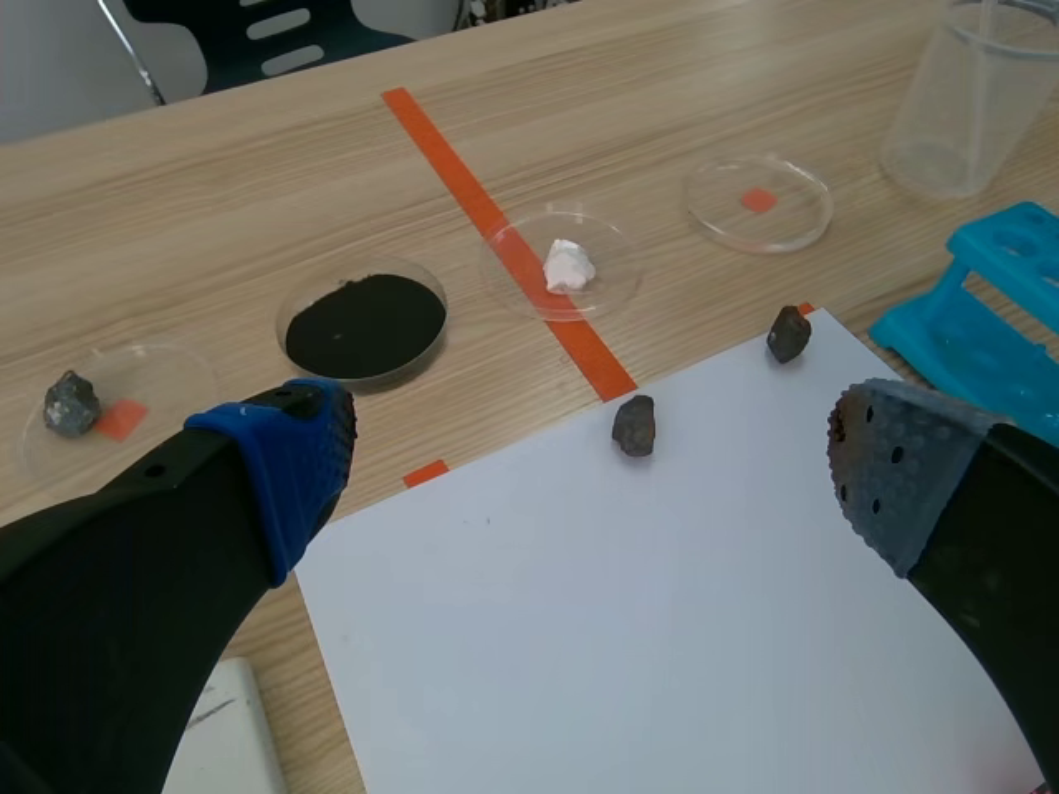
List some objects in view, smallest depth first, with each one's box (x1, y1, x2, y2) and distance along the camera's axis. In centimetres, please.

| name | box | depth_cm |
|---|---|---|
| white plastic device | [162, 658, 288, 794] | 21.6 |
| white paper sheet | [298, 311, 1041, 794] | 25.8 |
| dark brown rock | [612, 395, 655, 457] | 29.0 |
| gray rock | [43, 371, 101, 438] | 29.5 |
| dark brown rock | [766, 306, 811, 364] | 31.8 |
| clear petri dish | [20, 344, 218, 500] | 32.1 |
| clear plastic beaker | [882, 0, 1059, 197] | 34.2 |
| clear petri dish | [276, 256, 448, 394] | 34.4 |
| black powder | [285, 275, 447, 379] | 34.5 |
| white chunk | [544, 240, 596, 293] | 36.0 |
| clear petri dish | [480, 203, 642, 321] | 37.8 |
| clear petri dish | [685, 155, 834, 253] | 40.5 |

